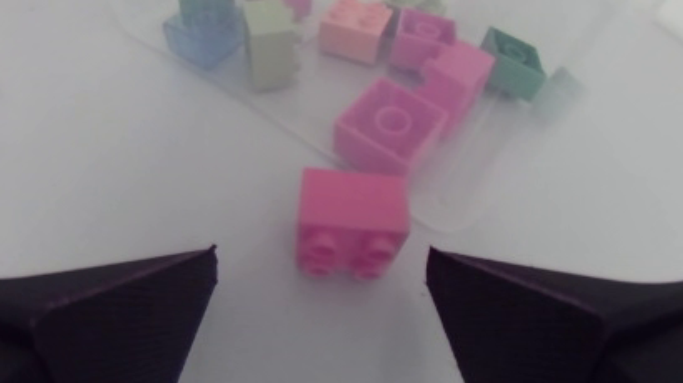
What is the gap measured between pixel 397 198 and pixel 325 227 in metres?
0.023

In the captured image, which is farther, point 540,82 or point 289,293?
point 540,82

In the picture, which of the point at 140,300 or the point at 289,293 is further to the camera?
the point at 289,293

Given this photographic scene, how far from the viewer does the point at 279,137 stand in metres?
0.158

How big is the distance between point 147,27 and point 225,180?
5.24 inches

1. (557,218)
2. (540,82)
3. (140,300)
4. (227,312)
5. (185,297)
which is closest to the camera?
(140,300)

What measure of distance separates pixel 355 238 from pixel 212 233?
54mm

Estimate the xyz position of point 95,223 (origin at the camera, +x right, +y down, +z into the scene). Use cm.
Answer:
(-9.4, 1.4, 12.3)

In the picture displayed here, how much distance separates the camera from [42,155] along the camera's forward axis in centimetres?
13.5

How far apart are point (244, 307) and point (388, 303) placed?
48mm

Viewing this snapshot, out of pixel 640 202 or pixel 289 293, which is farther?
pixel 640 202

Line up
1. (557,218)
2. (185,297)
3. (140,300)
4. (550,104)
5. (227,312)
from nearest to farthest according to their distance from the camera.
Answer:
(140,300)
(185,297)
(227,312)
(557,218)
(550,104)

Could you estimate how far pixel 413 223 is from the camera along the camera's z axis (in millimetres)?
142

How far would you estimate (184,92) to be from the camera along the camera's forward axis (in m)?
0.167

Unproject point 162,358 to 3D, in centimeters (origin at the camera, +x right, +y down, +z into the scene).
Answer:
(-4.0, 3.9, 7.3)

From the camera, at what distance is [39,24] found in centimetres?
19.4

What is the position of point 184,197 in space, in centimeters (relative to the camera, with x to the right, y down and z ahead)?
(-6.0, 0.3, 13.6)

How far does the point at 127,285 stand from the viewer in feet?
0.199

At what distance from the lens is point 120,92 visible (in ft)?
0.532

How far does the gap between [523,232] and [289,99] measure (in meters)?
0.120

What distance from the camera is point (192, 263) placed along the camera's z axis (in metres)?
0.091

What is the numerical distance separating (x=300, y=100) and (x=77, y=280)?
134 mm

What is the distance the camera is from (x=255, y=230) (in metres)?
0.132
